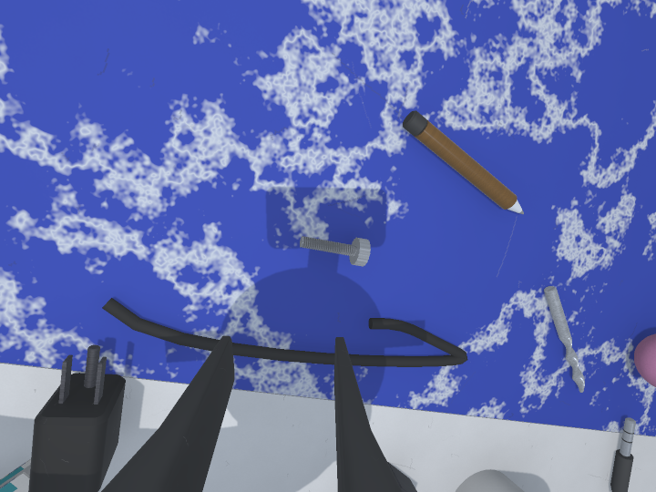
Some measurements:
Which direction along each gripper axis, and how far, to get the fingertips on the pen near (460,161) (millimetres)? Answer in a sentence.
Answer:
Move 83 millimetres to the right, 37 millimetres up and 112 millimetres forward.
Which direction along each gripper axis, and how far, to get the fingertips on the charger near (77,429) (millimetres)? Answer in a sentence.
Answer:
Move 85 millimetres to the left, 53 millimetres down and 25 millimetres forward.
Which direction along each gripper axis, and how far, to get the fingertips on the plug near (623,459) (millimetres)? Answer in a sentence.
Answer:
Move 234 millimetres to the right, 183 millimetres down and 116 millimetres forward.
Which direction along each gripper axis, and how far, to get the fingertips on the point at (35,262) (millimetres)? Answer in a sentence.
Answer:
Move 116 millimetres to the left, 0 millimetres up and 66 millimetres forward.
